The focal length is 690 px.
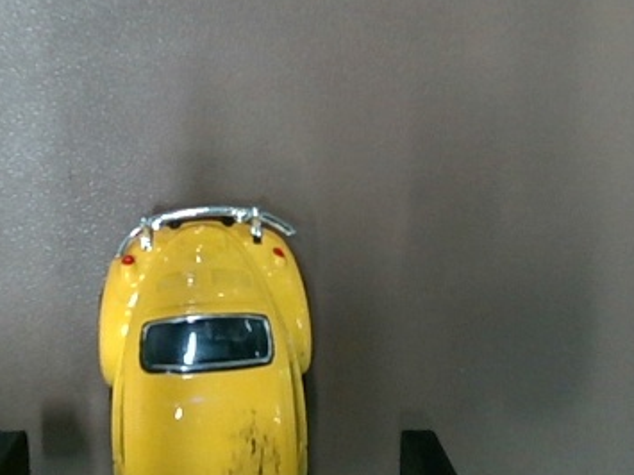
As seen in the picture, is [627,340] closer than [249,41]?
No

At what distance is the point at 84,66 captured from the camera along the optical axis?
152mm

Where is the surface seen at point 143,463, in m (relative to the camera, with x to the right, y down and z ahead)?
(-0.032, 0.041, 0.127)

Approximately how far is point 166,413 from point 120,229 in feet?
0.165

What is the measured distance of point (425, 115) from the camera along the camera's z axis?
167 millimetres

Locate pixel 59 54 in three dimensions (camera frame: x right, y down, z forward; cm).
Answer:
(-5.8, -4.2, 15.0)

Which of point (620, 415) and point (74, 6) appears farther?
point (620, 415)

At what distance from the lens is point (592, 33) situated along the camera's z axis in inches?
6.73

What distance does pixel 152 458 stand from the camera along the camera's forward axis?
127 mm

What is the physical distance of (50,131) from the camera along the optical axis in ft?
0.501

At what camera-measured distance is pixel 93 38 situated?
151mm

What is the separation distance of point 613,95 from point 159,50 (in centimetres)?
11.1

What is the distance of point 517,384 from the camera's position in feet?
0.600

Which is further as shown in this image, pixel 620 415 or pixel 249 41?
pixel 620 415

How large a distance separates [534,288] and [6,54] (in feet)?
0.455

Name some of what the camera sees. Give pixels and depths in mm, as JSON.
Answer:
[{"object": "car", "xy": [211, 429], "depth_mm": 128}]

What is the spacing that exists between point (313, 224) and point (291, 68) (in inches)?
1.46

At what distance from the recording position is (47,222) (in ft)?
0.511
